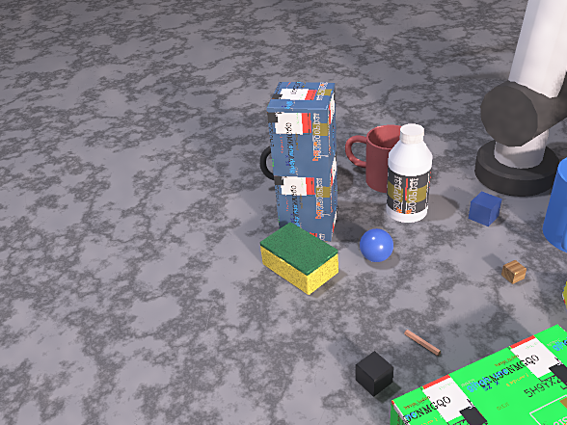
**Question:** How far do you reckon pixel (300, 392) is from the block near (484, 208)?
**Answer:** Approx. 14.2 inches.

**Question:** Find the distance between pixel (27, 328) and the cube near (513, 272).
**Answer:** Approx. 23.1 inches.

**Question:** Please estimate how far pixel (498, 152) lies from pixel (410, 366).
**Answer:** Approx. 15.0 inches.

